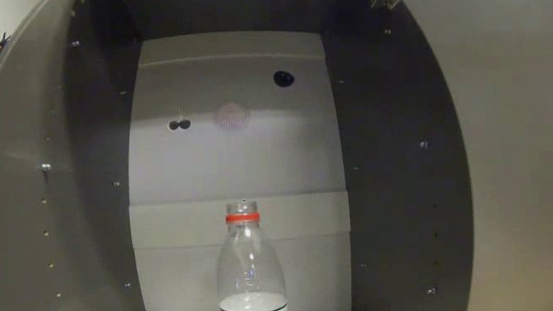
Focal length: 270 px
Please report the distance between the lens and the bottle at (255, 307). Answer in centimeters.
18.2
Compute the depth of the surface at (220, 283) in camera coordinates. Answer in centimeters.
19.9
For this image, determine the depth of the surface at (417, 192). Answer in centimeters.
24.3
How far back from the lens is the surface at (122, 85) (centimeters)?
37.7
